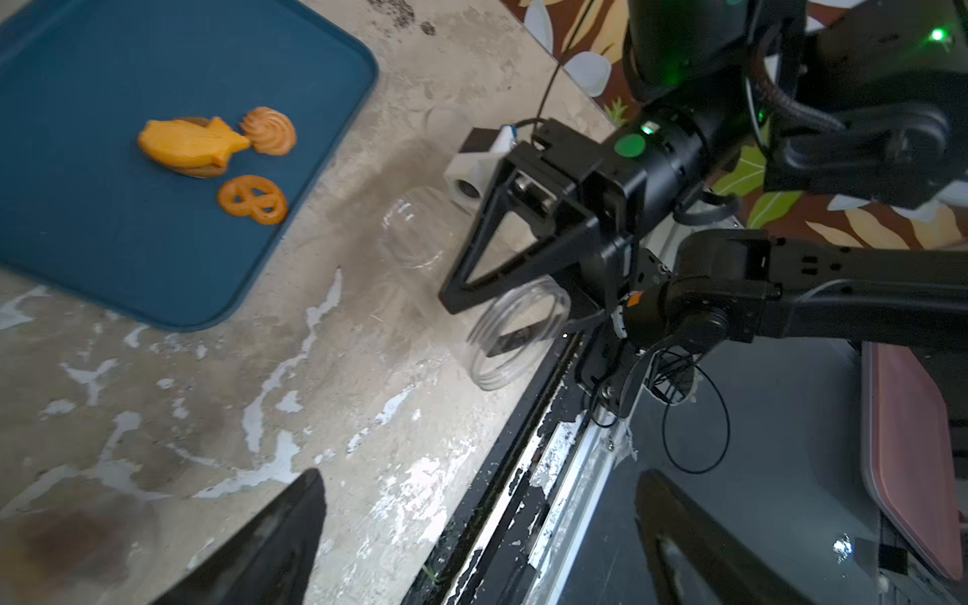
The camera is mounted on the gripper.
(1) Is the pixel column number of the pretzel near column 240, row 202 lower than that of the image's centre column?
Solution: Yes
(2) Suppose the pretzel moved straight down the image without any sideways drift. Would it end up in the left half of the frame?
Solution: Yes
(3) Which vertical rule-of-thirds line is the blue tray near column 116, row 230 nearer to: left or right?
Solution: Left
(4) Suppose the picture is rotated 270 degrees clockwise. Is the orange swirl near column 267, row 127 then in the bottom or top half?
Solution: Bottom
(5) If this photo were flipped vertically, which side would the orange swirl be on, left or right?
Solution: Left
